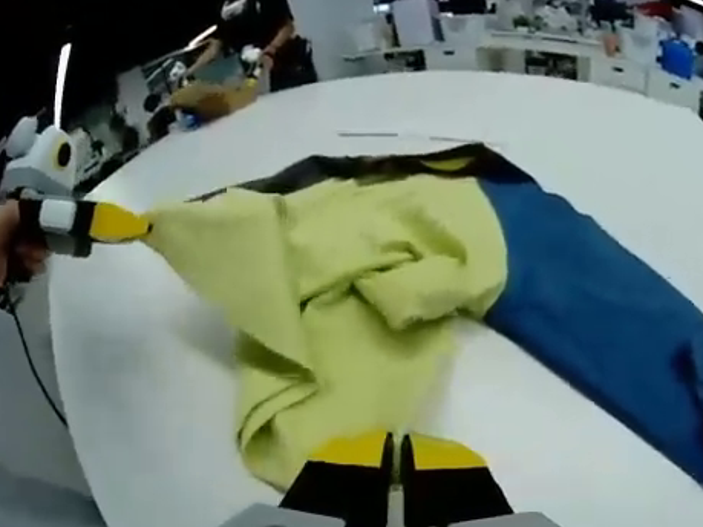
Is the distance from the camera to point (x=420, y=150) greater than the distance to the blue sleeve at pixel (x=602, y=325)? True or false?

true

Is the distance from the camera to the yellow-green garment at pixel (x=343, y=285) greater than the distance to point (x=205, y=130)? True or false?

false

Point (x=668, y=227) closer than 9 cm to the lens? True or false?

false

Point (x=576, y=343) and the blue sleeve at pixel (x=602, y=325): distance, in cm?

2.4 cm

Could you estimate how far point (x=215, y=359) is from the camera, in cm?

22.4 cm

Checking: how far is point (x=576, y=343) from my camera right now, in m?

0.151 m

